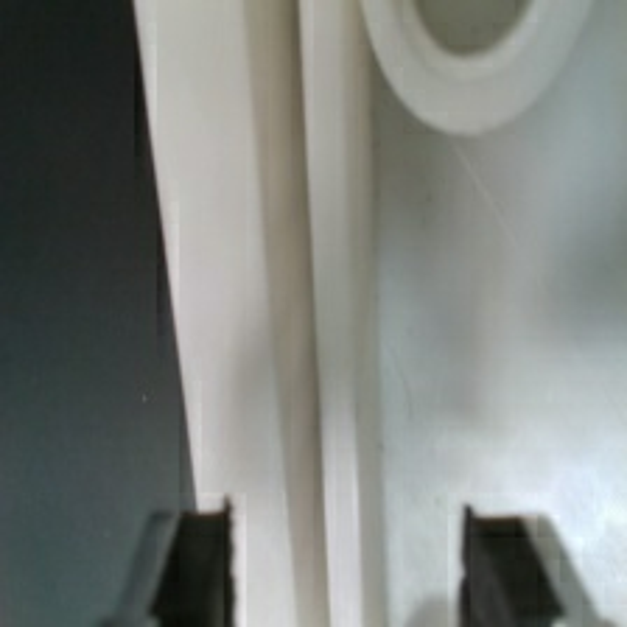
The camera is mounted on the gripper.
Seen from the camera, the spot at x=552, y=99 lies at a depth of 85 millimeters.
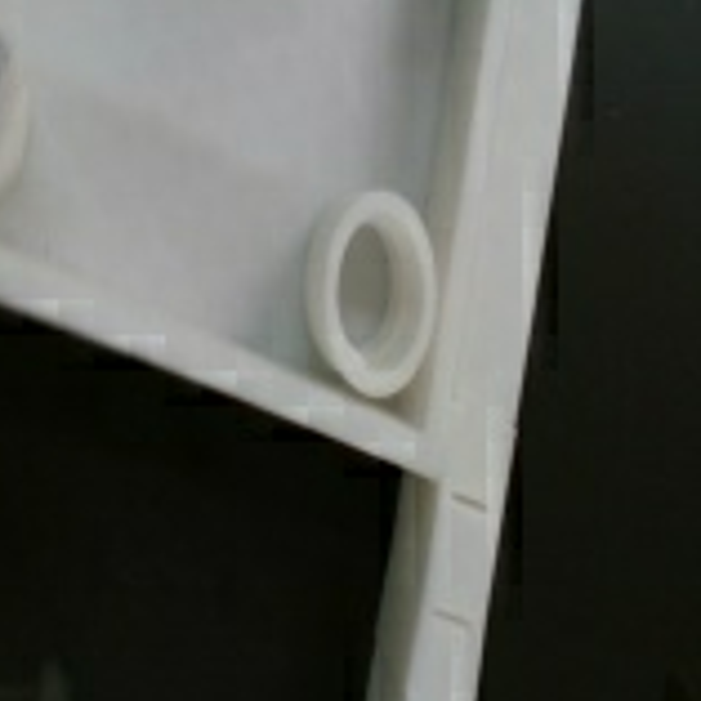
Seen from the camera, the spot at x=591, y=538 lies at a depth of 250 millimeters.
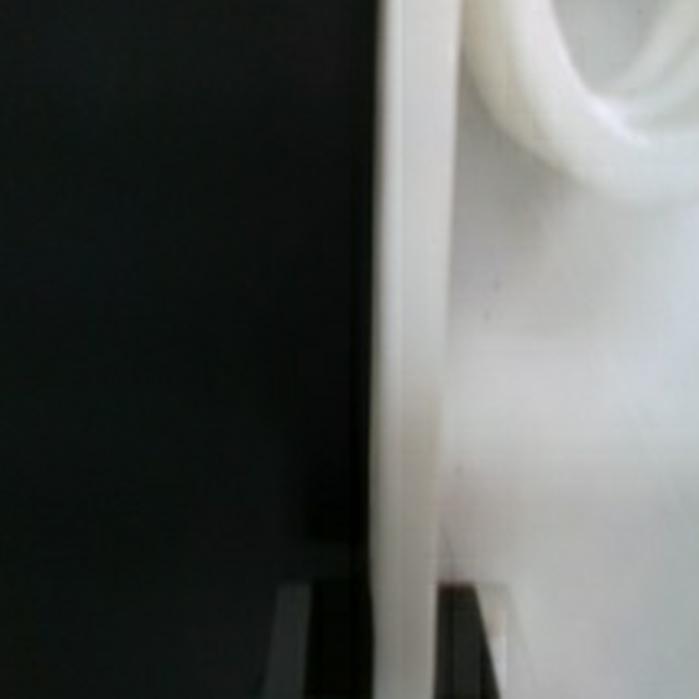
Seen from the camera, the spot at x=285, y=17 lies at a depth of 64 millimeters.
